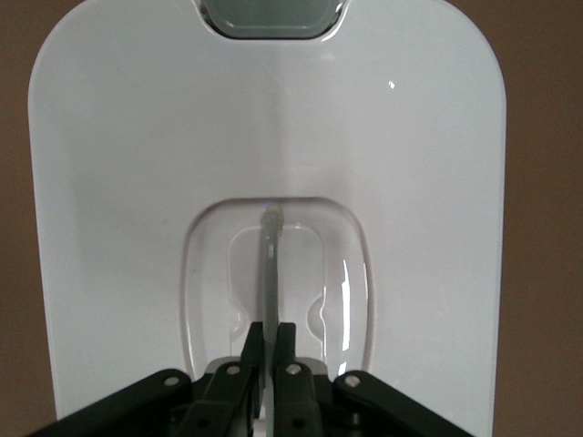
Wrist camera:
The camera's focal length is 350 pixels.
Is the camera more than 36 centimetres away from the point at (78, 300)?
No.
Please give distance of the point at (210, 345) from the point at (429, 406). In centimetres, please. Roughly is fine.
13 centimetres.
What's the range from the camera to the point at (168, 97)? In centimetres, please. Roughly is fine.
17 centimetres.
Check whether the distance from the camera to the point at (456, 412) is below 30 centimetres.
Yes.
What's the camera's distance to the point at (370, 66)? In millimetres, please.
168 millimetres.
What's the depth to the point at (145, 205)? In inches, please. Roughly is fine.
7 inches.
